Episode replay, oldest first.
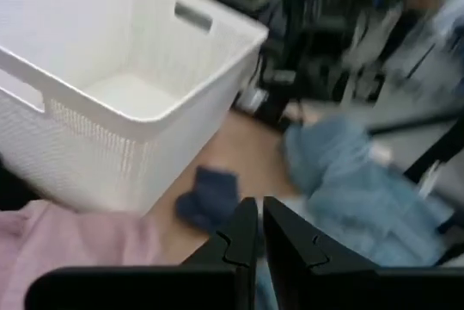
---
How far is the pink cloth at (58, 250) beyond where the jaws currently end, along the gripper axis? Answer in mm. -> 102
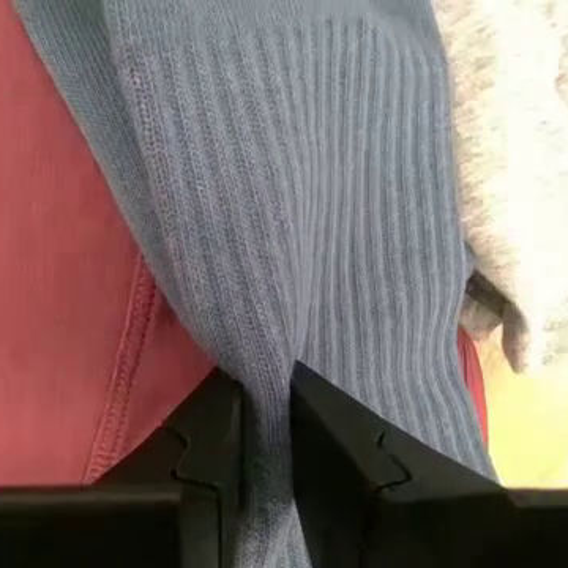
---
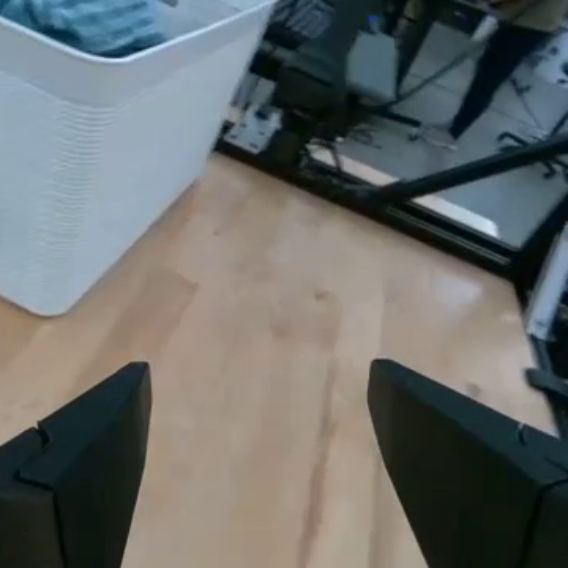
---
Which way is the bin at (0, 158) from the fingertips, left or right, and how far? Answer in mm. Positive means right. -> -140
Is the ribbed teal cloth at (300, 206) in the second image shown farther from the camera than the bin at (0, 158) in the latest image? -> no
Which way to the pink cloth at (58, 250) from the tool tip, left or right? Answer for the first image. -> left
